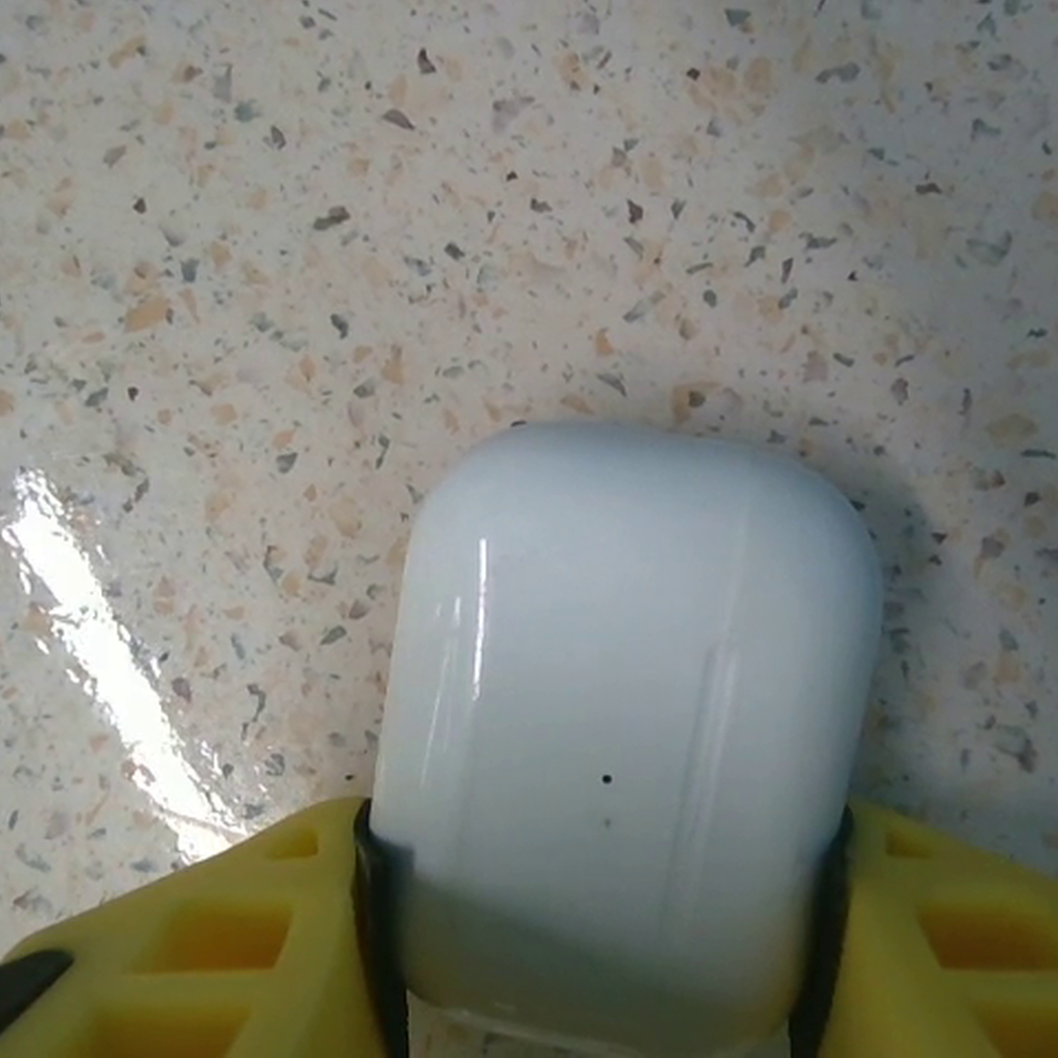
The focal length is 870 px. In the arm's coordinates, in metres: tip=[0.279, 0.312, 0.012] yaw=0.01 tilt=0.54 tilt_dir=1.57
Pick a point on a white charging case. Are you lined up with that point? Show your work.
White charging case: pixel (619, 705)
Where the gripper would land: (601, 857)
Error right in the picture ≈ 0.002 m
Error up in the picture ≈ 0.018 m
Picture right, in the arm's axes = (cos(yaw), sin(yaw)) = (cos(0.01), sin(0.01)) = (1.000, 0.010)
Picture up, in the arm's axes = (-sin(yaw), cos(yaw)) = (-0.010, 1.000)
Move = error right * picture right + error up * picture up = 0.002 * (1.000, 0.010) + 0.018 * (-0.010, 1.000) = (0.002, 0.018) m
Target = tip + move = (0.279, 0.312) + (0.002, 0.018) = (0.281, 0.330) m
Length of the move = sqrt(0.002^2 + 0.018^2) = 0.018 m
Lined up (within 0.02 m)? 0.018 < 0.02, so yes
